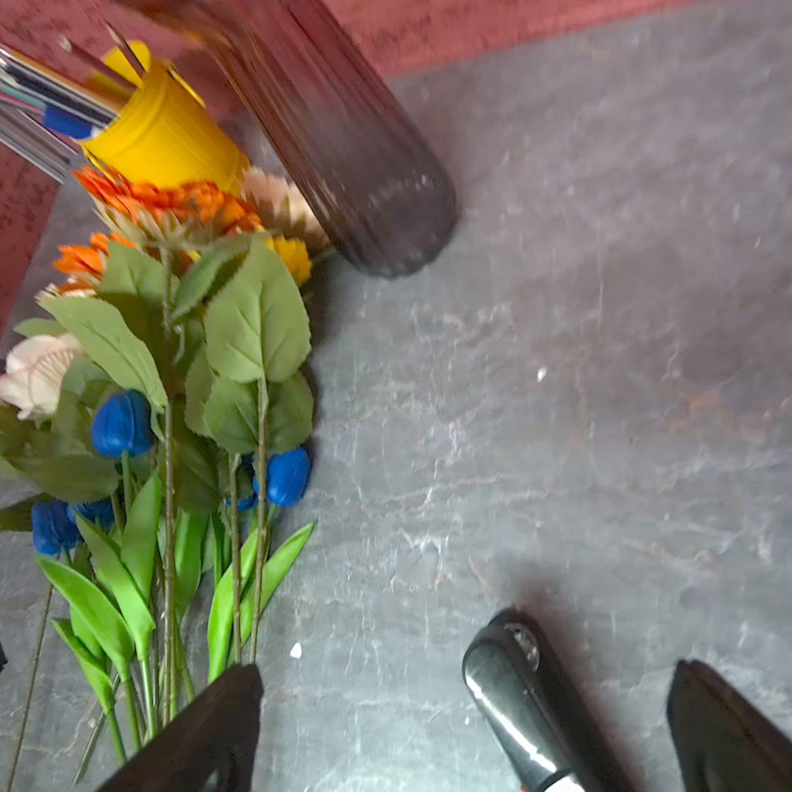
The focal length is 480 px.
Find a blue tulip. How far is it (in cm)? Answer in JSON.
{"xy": [121, 431], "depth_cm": 31.9}
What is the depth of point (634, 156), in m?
0.342
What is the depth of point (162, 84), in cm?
39.8
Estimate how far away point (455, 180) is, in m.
0.394
